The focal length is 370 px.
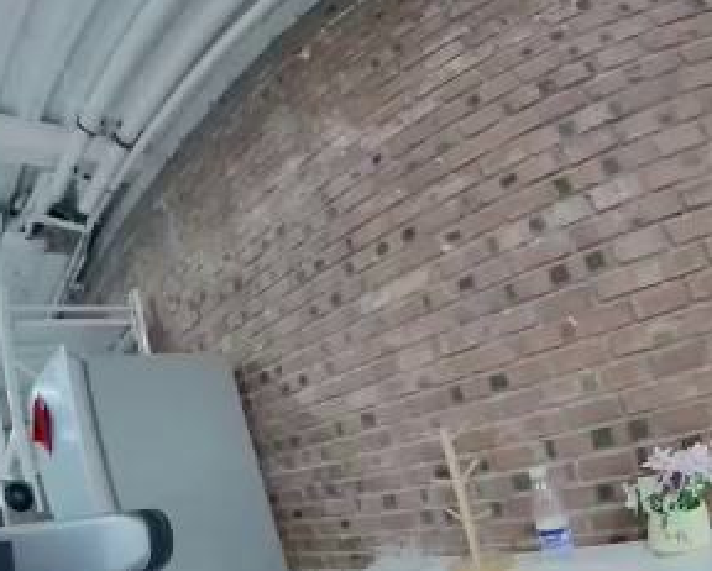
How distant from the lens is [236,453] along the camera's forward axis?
1.028 m

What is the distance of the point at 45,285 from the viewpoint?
79.09 inches

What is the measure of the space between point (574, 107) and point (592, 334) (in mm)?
508

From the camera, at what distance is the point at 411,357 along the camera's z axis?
92.8cm

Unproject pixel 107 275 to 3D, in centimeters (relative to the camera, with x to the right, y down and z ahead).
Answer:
(-145.6, -13.9, 199.8)

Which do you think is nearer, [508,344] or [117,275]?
[508,344]

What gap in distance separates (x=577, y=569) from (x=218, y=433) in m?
1.004

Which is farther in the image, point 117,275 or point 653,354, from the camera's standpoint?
point 117,275

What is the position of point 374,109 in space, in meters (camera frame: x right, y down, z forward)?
(0.056, -0.505, 1.097)

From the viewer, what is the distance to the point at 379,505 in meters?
0.899

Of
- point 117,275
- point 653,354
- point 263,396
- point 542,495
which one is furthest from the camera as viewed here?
point 117,275

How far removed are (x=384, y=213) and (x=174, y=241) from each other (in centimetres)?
103.0

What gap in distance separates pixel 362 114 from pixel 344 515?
1.183 metres

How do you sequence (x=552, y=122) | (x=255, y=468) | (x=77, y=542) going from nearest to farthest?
(x=77, y=542)
(x=552, y=122)
(x=255, y=468)

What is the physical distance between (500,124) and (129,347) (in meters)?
1.692

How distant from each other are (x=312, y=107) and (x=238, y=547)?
1393 mm

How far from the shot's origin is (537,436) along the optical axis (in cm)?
73.3

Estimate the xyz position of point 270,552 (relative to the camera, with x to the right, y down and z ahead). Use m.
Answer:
(-0.263, 0.817, 0.930)

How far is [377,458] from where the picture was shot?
930mm

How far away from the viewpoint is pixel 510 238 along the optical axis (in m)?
0.846

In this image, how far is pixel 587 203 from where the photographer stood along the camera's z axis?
0.769m

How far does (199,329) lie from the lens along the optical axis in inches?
56.10

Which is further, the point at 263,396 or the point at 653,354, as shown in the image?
the point at 263,396
